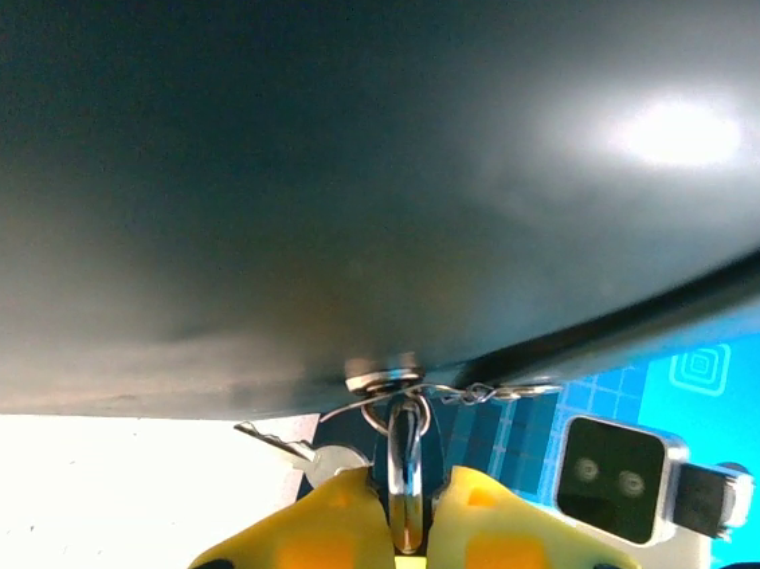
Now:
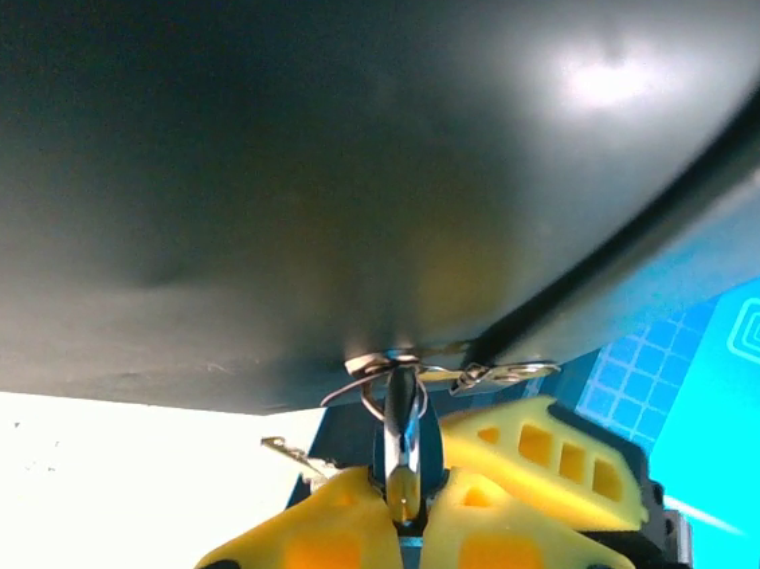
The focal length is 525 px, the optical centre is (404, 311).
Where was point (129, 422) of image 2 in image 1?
[130, 519]
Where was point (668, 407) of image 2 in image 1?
hidden
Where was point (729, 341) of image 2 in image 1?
[671, 375]
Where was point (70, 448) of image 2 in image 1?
[77, 552]
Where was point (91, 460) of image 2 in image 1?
[95, 566]
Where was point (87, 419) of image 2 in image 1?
[95, 517]
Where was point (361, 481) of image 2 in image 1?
on the gripper
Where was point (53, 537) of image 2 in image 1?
out of view
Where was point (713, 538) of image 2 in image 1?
out of view
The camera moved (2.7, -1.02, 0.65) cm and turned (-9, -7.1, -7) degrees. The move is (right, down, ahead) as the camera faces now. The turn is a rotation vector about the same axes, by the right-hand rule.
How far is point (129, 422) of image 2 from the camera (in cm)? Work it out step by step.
Same point in image 1: (130, 519)
Lens distortion: small
With the camera's turn undone = (130, 519) rotated by (9, 7.1, 7) degrees = (201, 393)
Shift in x = 201 − 129 = 72 px
Pixels from centre = 201 − 404 = -203 px
Depth = (focal length × move right − pixels from centre × move ahead) ÷ shift = (525 × 2.7 − (-203) × 0.65) ÷ 72 = (1417.5 − (-131.95)) ÷ 72 = 1549.45 ÷ 72 = 21.5 cm
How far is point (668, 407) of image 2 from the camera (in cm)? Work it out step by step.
Same point in image 1: hidden, so can't triangulate
Depth ≈ 67.0 cm
